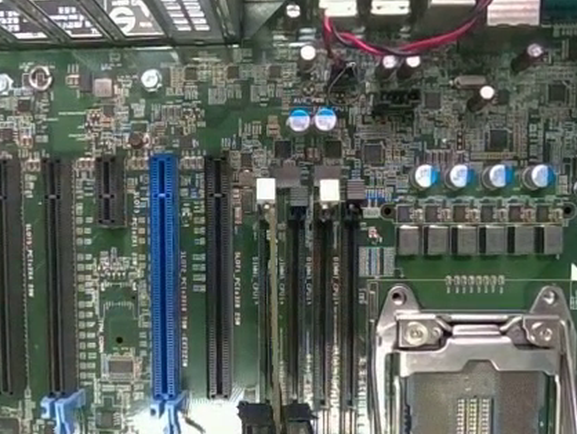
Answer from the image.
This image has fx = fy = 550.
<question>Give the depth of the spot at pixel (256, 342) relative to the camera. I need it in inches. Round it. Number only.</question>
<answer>8</answer>
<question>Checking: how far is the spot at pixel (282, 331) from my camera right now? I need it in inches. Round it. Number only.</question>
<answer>8</answer>
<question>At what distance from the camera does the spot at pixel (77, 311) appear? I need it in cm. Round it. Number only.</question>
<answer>21</answer>
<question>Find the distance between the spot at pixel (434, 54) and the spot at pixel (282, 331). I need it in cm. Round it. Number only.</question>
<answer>12</answer>
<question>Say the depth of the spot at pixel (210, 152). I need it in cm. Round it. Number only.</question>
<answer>21</answer>
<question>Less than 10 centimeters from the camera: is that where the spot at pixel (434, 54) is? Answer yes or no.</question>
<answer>No</answer>
